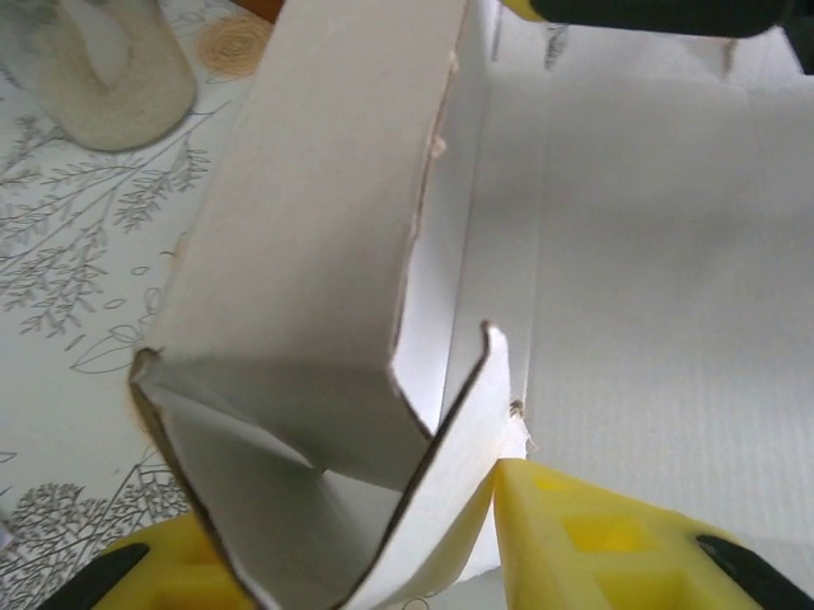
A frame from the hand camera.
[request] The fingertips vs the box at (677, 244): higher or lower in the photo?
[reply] lower
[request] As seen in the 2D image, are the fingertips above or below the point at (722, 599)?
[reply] above
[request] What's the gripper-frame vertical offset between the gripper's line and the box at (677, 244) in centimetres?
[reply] 0.9 centimetres up
